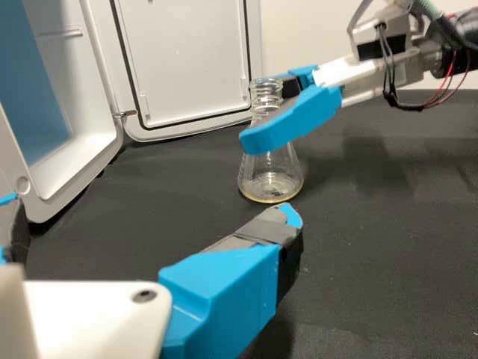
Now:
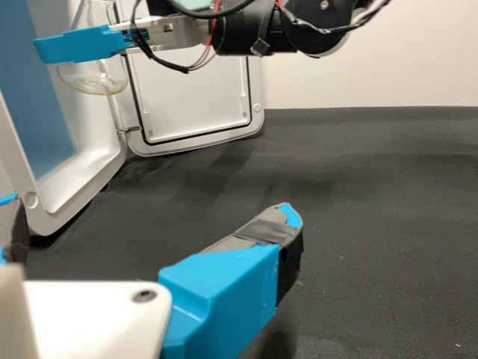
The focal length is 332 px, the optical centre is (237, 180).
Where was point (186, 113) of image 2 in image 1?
[184, 96]
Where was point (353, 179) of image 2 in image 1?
[359, 163]
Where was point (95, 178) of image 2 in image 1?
[90, 164]
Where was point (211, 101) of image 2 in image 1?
[210, 84]
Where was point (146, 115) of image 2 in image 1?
[143, 98]
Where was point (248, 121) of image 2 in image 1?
[248, 105]
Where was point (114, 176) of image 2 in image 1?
[110, 162]
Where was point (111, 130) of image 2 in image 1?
[107, 114]
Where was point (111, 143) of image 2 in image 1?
[107, 128]
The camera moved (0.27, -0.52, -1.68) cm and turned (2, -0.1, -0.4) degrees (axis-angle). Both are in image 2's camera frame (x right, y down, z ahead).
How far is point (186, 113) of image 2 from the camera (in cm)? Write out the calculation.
In image 1: (184, 96)
Lens distortion: small
Without the rotation = (184, 96) rotated by (-2, 0.1, 0.4) degrees = (186, 108)
Disparity in y = 108 - 113 = -5 px, too small to triangulate
Estimated depth ~ 61.0 cm
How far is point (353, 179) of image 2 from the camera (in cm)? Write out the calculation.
In image 1: (359, 163)
Lens distortion: small
Without the rotation = (359, 163) rotated by (-2, 0.1, 0.4) degrees = (360, 175)
Disparity in x = 360 - 353 = 7 px, too small to triangulate
Estimated depth ~ 47.2 cm
